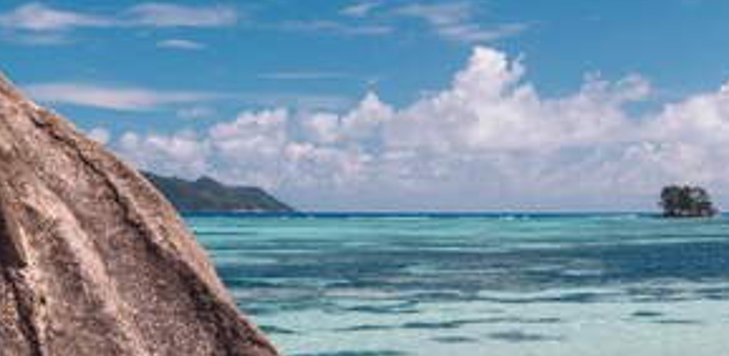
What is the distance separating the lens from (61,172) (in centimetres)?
762

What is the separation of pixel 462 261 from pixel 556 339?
139 feet

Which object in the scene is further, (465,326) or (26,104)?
(465,326)

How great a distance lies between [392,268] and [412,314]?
26765 mm

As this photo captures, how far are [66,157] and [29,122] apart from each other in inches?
14.4

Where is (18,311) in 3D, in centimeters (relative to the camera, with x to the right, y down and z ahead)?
(-193, 75, 650)

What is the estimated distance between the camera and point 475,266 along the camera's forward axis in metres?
65.2

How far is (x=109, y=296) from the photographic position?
704 centimetres

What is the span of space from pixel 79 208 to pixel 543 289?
40144mm

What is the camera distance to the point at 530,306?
38.4m

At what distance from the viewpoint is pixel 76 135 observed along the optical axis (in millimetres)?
7996

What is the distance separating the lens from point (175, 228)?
782 centimetres

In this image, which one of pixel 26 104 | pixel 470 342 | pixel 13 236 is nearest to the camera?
pixel 13 236

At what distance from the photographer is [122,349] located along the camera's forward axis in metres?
6.82

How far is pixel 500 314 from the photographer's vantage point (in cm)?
3586

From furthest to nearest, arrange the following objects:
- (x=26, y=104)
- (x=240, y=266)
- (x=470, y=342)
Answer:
(x=240, y=266), (x=470, y=342), (x=26, y=104)

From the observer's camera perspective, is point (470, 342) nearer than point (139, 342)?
No

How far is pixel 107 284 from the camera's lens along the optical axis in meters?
7.11

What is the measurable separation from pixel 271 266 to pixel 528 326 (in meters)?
36.5

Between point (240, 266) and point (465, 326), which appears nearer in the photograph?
point (465, 326)

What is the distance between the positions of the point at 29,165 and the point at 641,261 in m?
62.9

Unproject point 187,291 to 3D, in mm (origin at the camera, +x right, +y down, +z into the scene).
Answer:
(-1136, 735, 7457)

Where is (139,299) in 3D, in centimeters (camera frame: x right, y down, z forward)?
(-141, 76, 728)
